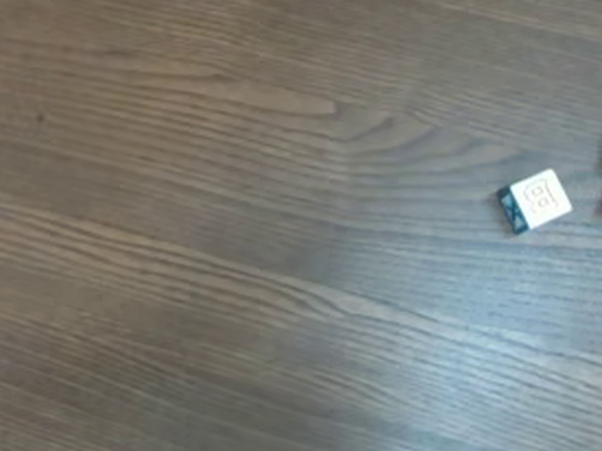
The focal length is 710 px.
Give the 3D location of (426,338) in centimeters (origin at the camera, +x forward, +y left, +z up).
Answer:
(45.3, -8.0, -7.2)

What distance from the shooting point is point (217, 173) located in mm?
478

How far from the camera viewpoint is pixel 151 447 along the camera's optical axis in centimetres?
45.1

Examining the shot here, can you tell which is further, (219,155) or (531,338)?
(219,155)

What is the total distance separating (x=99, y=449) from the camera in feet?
1.483

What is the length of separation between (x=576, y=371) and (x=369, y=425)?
5.32 inches

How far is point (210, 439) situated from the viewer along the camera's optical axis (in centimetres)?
45.0

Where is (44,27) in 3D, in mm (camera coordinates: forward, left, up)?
(502, 181, 141)

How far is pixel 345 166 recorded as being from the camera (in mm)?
474

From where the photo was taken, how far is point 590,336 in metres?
0.448

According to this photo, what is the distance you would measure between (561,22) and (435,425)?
11.35 inches

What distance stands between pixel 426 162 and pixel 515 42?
4.29 inches

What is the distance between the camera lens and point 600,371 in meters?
0.444

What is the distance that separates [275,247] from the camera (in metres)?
0.467

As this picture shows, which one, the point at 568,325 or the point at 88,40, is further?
the point at 88,40

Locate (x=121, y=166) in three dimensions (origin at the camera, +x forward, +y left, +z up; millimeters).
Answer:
(482, 121, 40)

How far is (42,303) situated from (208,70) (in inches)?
7.46

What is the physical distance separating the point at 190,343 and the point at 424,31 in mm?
264

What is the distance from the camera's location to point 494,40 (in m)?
0.485

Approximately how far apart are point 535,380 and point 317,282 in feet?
0.494
